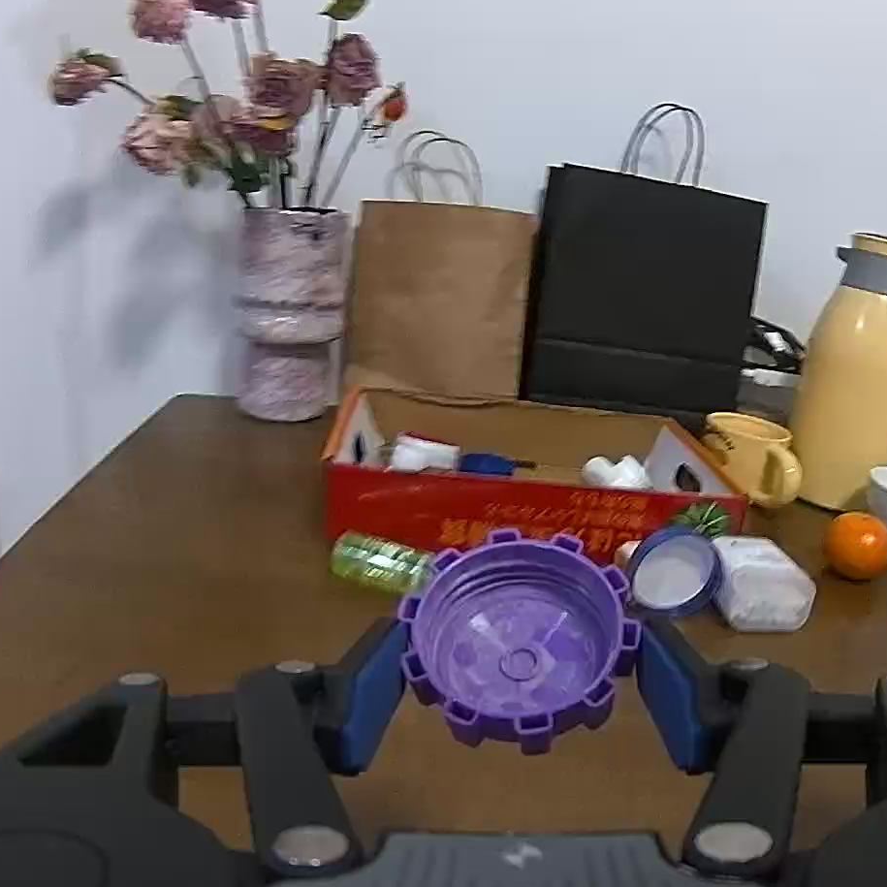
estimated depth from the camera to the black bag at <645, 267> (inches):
31.6
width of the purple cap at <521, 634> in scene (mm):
46
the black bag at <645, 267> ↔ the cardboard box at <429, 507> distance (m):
0.426
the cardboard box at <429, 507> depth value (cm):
53.0
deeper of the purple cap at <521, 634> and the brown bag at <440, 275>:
brown bag
